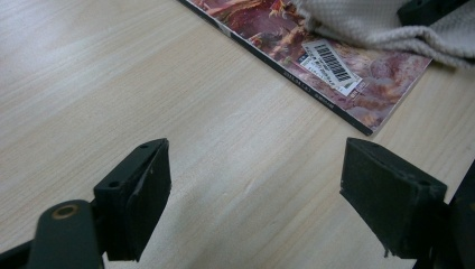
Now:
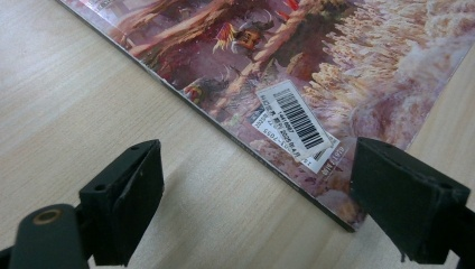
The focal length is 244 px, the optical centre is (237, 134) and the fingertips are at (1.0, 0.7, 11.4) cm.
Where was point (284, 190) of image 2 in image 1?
[321, 110]
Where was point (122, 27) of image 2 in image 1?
out of view
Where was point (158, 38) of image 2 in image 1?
[227, 4]
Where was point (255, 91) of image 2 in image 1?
[301, 43]
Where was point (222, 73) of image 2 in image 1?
[277, 30]
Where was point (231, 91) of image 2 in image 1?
[284, 42]
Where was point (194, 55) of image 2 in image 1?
[255, 17]
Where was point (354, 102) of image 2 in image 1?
[372, 56]
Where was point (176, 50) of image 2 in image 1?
[242, 14]
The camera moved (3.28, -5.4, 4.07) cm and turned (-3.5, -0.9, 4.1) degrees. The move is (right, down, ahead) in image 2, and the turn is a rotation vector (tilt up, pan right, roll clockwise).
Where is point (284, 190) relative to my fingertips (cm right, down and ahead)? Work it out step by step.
In image 1: (321, 110)
Lens distortion: small
Without the rotation = (321, 110) rotated by (3.5, 0.9, -4.1) degrees = (324, 88)
Shift in y = 88 − 190 = -102 px
Pixels from centre = 88 − 134 = -46 px
Depth = (focal length × move down − pixels from centre × move ahead) / shift = (244 × (-5.4) − (-46) × 4.07) / (-102) = (-1317.6 − (-187.22)) / (-102) = -1130.38 / (-102) = 11.1 cm
Right of the camera = (x − centre x) × depth / focal length = (284 − 237) × 11.1 / 244 = 2.1 cm
Down from the camera = (y − centre y) × depth / focal length = (190 − 134) × 11.1 / 244 = 2.5 cm
From the fingertips = (right, down, depth) − fingertips = (2.1, 2.5, 11.1) − (1.0, 0.7, 11.4) = (1.1, 1.8, -0.3) cm
If I closed now, would that point be between the fingertips? maybe
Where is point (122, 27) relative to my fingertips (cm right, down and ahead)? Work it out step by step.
In image 1: out of view, so can't triangulate
Estimated depth ≈ 14.1 cm
Right of the camera = (x − centre x) × depth / focal length = (122 − 237) × 14.1 / 244 = -6.6 cm
Down from the camera = (y − centre y) × depth / focal length = (27 − 134) × 14.1 / 244 = -6.2 cm
From the fingertips = (right, down, depth) − fingertips = (-6.6, -6.2, 14.1) − (1.0, 0.7, 11.4) = (-7.6, -6.9, 2.7) cm
If I closed now, would that point be between the fingertips? no
